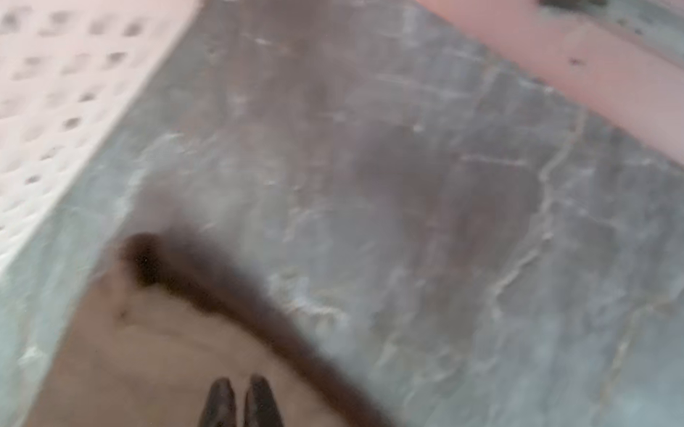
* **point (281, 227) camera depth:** 139 millimeters
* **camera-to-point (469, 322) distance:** 127 millimeters
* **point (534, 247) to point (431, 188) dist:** 24 millimeters
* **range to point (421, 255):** 129 millimeters
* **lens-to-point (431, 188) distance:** 126 millimeters
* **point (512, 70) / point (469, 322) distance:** 55 millimeters
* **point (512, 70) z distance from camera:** 118 millimeters
